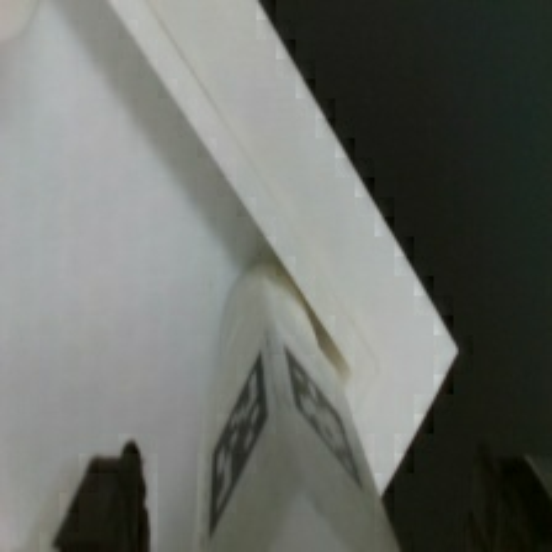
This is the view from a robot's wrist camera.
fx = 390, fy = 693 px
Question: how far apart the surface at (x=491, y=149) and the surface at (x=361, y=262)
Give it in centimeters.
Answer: 7.0 cm

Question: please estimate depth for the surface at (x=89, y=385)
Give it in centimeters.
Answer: 14.8 cm from the camera.

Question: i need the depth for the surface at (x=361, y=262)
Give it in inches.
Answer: The surface at (x=361, y=262) sits about 5.0 in away.

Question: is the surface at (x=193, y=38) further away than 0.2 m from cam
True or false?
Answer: False.

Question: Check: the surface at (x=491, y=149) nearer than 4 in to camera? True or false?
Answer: False.

